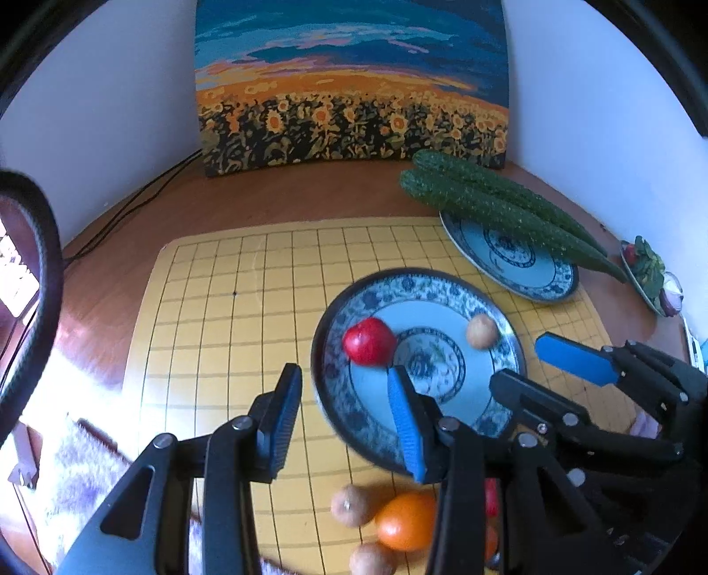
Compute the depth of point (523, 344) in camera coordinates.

18.4 centimeters

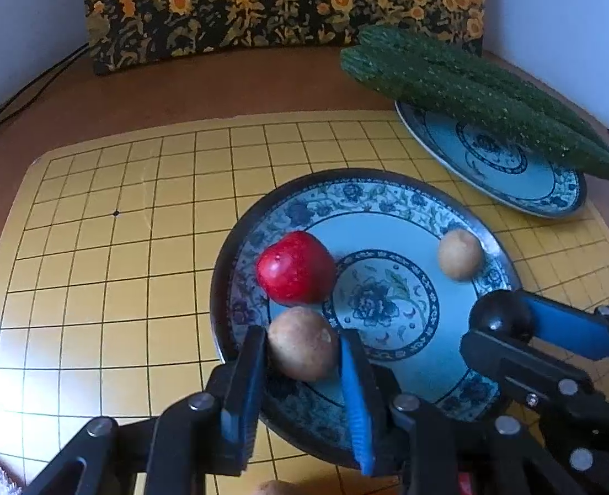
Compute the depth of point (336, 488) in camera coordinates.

10.6 centimeters

